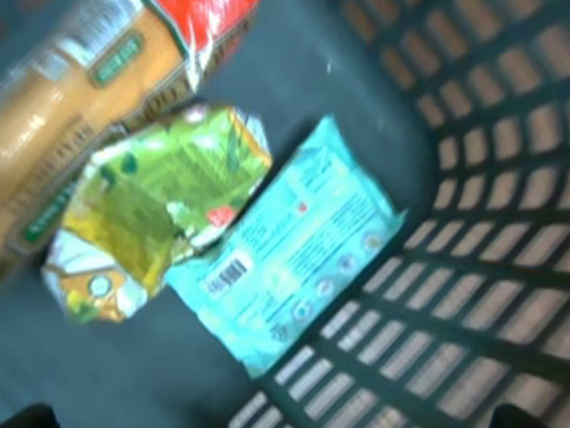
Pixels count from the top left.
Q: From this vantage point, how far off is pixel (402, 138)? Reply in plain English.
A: It's roughly 341 mm from the lens.
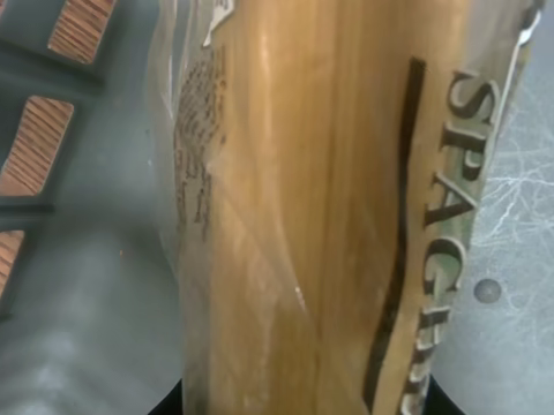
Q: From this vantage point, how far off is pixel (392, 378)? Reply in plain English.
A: It's roughly 59 mm from the lens.
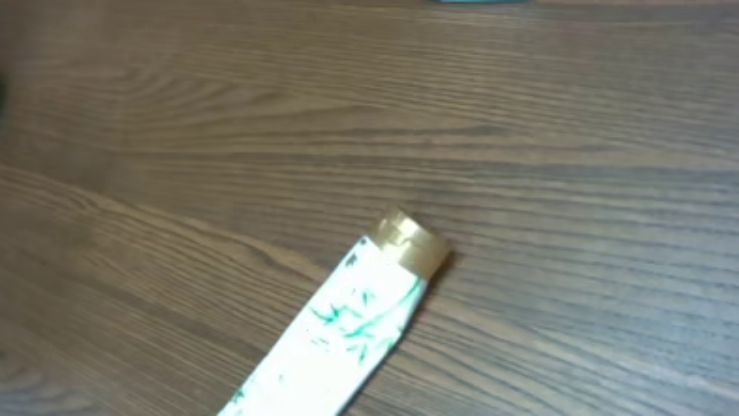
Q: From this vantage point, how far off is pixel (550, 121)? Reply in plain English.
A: It's roughly 400 mm from the lens.
